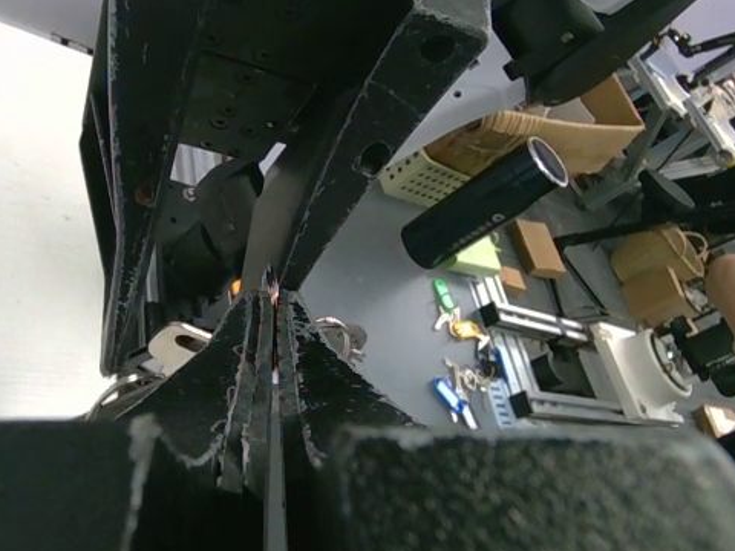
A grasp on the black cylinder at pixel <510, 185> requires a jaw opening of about 6.5cm.
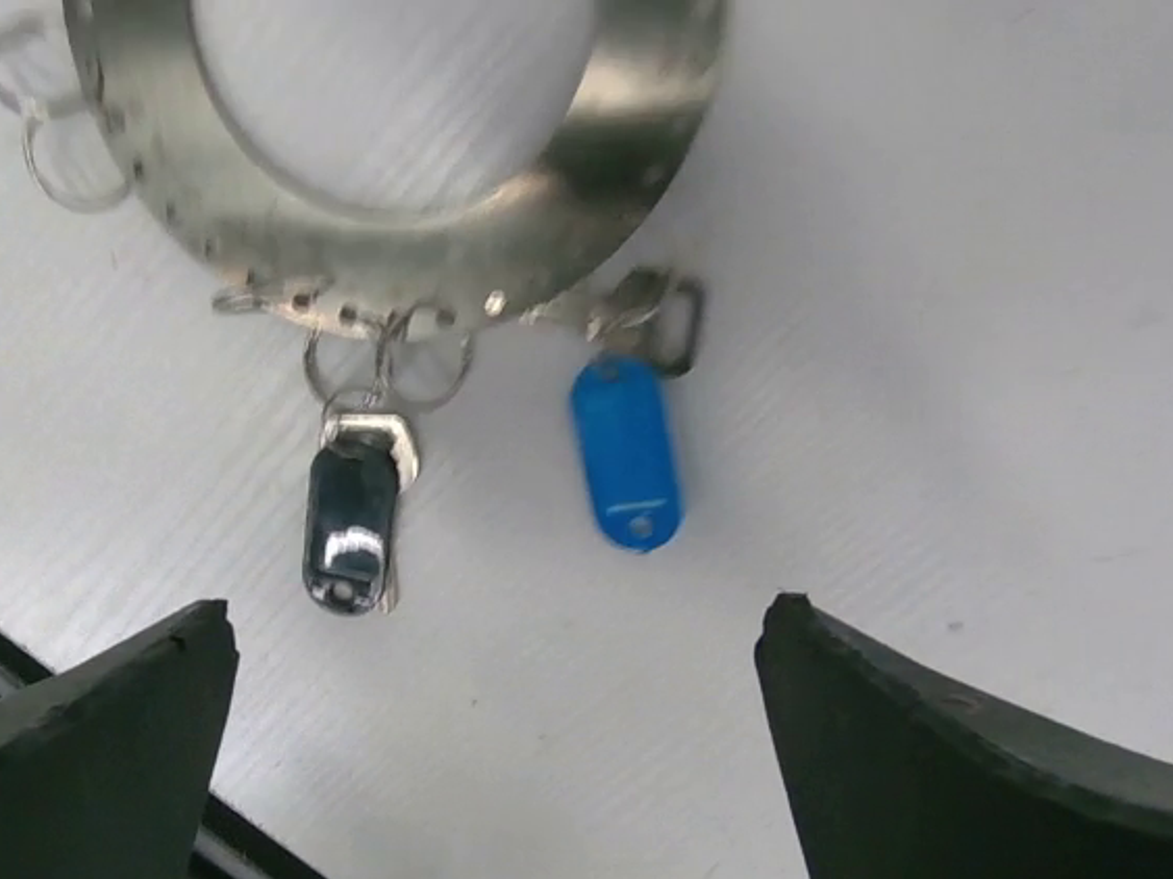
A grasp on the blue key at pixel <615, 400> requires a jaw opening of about 2.1cm.
